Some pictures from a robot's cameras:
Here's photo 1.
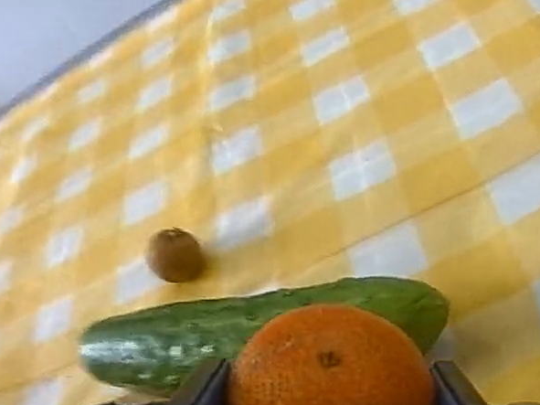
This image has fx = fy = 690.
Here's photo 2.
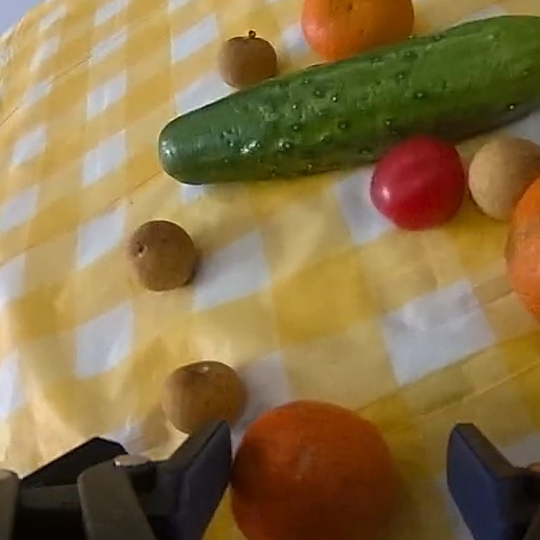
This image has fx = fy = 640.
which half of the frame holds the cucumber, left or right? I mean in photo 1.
left

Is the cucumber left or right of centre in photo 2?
right

